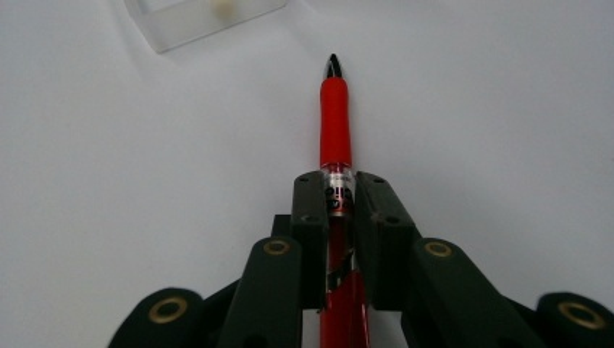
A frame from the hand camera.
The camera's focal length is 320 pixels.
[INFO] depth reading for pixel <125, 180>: 12.0 cm
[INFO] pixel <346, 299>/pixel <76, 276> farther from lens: Pixel <76, 276>
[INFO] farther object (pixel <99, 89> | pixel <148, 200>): Pixel <99, 89>
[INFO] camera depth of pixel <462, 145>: 12.4 cm
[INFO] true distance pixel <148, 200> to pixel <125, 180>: 1.4 cm
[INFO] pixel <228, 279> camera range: 10.5 cm
